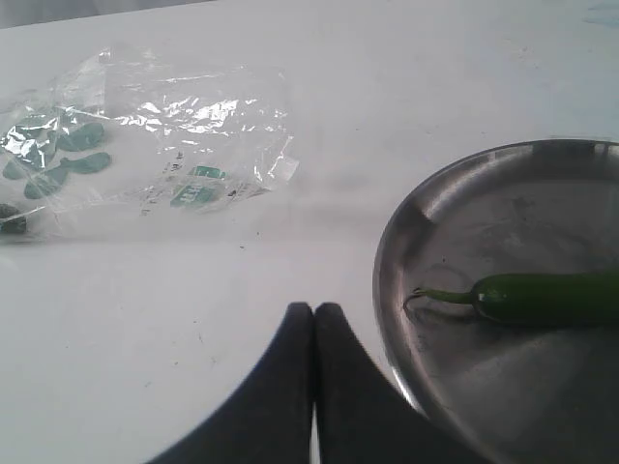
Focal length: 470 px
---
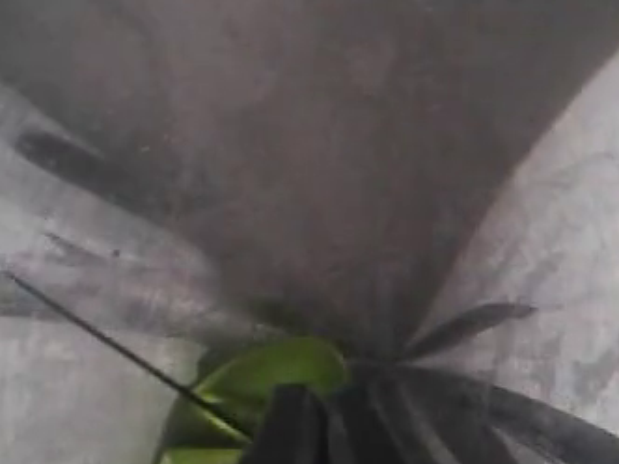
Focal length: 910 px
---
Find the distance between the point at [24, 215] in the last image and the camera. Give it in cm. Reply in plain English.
It's roughly 16.2 cm from the lens.

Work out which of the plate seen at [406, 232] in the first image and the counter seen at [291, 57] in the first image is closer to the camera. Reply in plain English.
That would be the plate.

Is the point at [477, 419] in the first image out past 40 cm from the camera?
No

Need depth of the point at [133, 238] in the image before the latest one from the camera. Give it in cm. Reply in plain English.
Close to 32.2 cm.

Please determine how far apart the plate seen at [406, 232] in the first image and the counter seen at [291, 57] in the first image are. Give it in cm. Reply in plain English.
It's about 28.5 cm.

